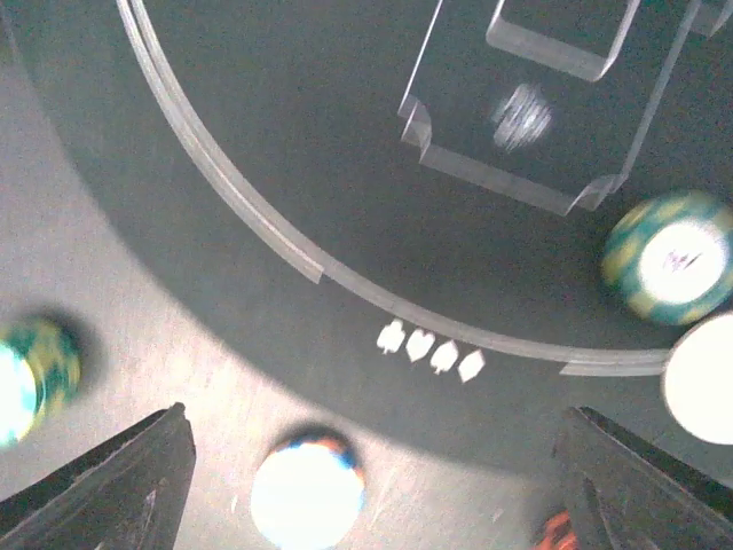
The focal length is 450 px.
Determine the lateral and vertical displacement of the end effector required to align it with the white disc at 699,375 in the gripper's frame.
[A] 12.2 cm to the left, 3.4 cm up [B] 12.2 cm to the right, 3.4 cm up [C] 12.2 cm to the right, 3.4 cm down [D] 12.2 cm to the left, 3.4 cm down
C
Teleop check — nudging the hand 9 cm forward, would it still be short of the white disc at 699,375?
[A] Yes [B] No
B
